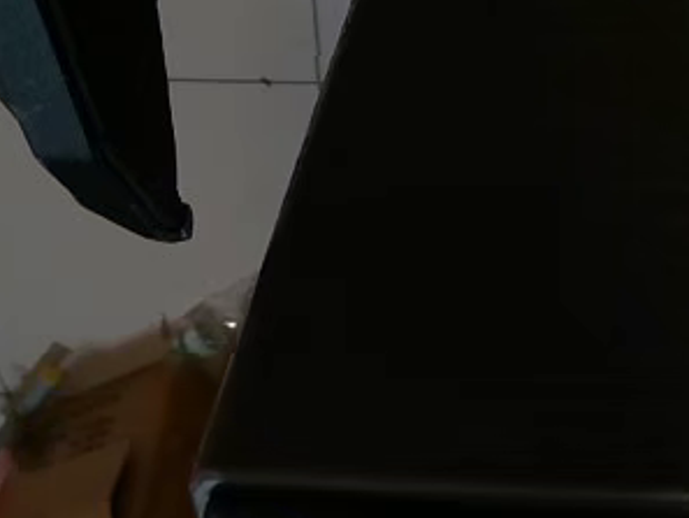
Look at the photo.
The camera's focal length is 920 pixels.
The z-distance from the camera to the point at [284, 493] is 0.070 m.
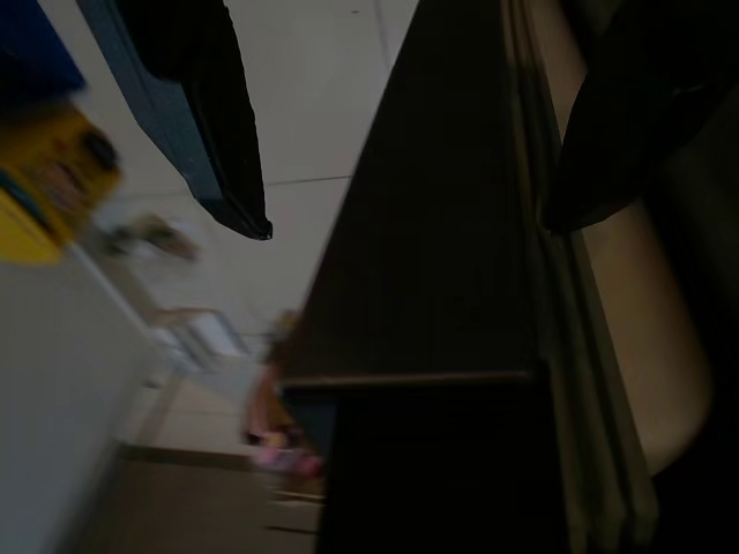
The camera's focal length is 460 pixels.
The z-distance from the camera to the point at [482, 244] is 0.087 m.
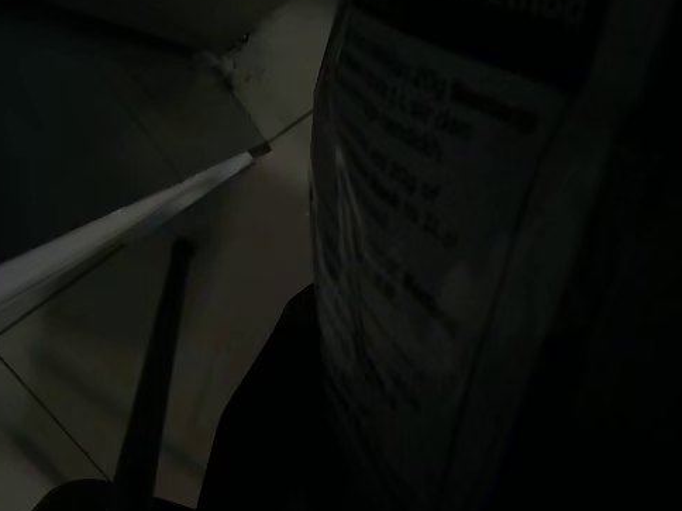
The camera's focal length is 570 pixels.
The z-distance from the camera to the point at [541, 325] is 0.061 m.
